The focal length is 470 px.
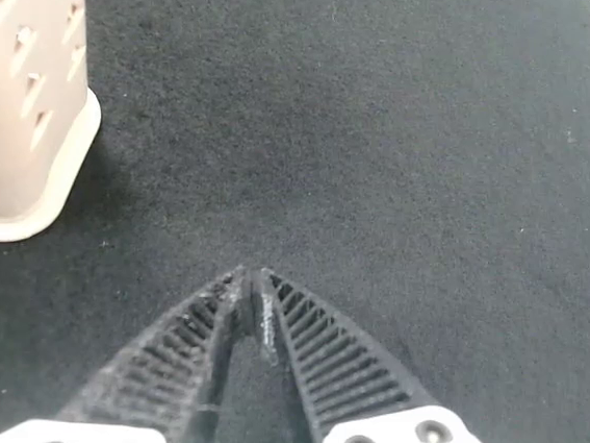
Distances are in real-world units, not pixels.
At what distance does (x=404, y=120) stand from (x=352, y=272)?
0.092m

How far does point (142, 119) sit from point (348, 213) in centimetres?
9.7

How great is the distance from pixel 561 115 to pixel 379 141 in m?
0.130

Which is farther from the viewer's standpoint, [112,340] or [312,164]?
[312,164]

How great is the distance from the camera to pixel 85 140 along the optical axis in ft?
0.616

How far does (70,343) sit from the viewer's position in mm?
161

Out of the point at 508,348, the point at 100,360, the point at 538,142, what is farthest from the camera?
the point at 538,142

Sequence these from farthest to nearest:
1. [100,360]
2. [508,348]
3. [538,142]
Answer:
[538,142] → [508,348] → [100,360]

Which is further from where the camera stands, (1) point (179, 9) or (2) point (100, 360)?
(1) point (179, 9)

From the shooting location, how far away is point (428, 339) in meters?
0.198

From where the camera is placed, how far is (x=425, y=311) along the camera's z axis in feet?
0.664

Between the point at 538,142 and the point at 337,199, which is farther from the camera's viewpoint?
the point at 538,142

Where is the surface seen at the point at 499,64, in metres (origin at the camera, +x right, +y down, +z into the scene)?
(0.124, -0.095, 0.283)

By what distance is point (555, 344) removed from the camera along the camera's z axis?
215 millimetres

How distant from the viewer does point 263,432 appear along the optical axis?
0.166 m

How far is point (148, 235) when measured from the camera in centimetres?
18.2

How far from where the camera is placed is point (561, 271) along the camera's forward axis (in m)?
0.233

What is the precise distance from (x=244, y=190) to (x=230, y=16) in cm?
9.7

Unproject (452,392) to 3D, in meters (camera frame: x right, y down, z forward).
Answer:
(0.065, 0.070, 0.192)

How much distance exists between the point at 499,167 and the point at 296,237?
125 millimetres

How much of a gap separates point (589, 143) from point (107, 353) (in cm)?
28.2

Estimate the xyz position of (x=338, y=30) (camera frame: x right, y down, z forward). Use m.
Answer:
(0.024, -0.103, 0.255)

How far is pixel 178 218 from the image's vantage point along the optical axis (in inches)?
7.41
